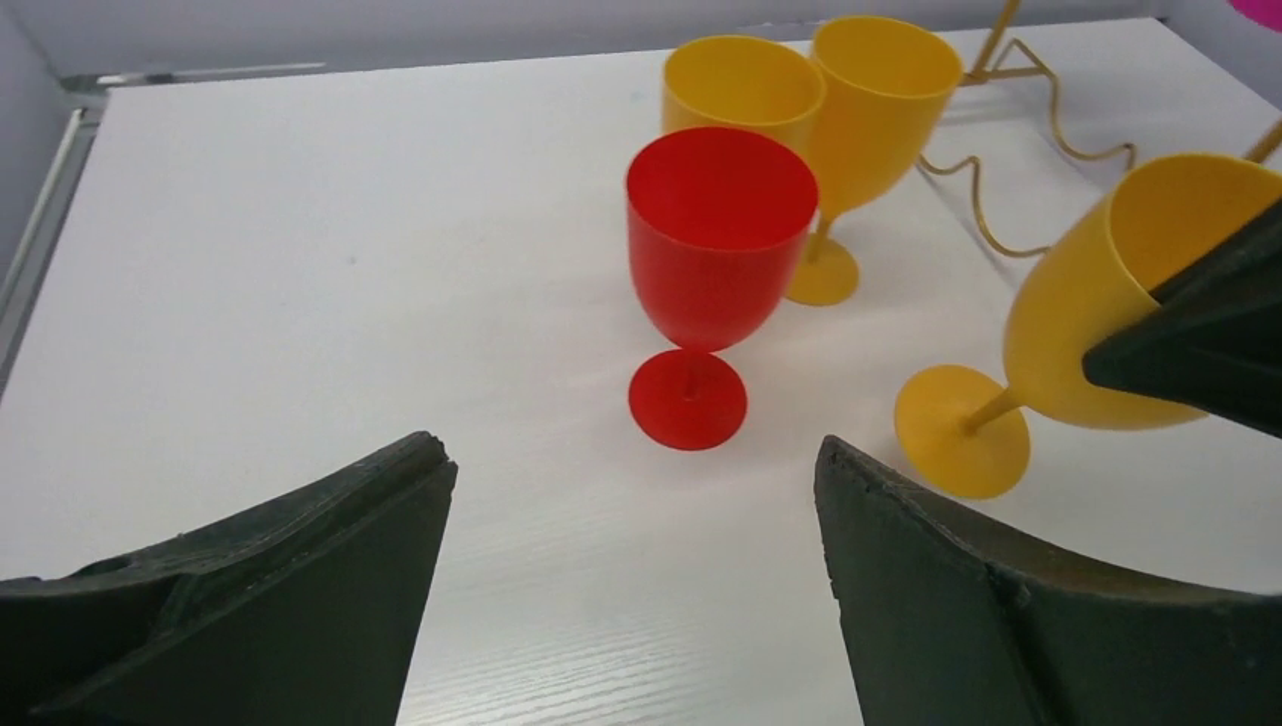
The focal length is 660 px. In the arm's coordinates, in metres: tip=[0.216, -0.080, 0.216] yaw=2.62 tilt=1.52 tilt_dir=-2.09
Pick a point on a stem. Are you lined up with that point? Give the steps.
Stem: at (986, 416)
Where the gripper would land if lowered straight down: (611, 659)
Offset right in the picture ~ 0.185 m
Offset up in the picture ~ 0.105 m
Picture right, in the arm's axes = (cos(yaw), sin(yaw)) = (cos(2.62), sin(2.62)) = (-0.867, 0.498)
Picture up, in the arm's axes = (-sin(yaw), cos(yaw)) = (-0.498, -0.867)
Move = offset right * picture right + offset up * picture up = 0.185 * (-0.867, 0.498) + 0.105 * (-0.498, -0.867) = (-0.213, 0.001) m
Goal = tip + move = (0.216, -0.080) + (-0.213, 0.001) = (0.003, -0.079) m
Distance to move = sqrt((-0.213)**2 + 0.001**2) = 0.213 m
Lined up (within 0.02 m)? 0.213 >= 0.02, so no
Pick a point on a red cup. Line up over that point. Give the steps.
Red cup: at (723, 189)
Where the gripper would land if lowered straight down: (611, 659)
Offset right in the picture ~ 0.042 m
Offset up in the picture ~ 0.181 m
Picture right, in the arm's axes = (cos(yaw), sin(yaw)) = (cos(2.62), sin(2.62)) = (-0.867, 0.498)
Picture up, in the arm's axes = (-sin(yaw), cos(yaw)) = (-0.498, -0.867)
Move = offset right * picture right + offset up * picture up = 0.042 * (-0.867, 0.498) + 0.181 * (-0.498, -0.867) = (-0.127, -0.136) m
Goal = tip + move = (0.216, -0.080) + (-0.127, -0.136) = (0.089, -0.216) m
Distance to move = sqrt((-0.127)**2 + (-0.136)**2) = 0.186 m
Already lined up (within 0.02 m)? 0.186 >= 0.02, so no
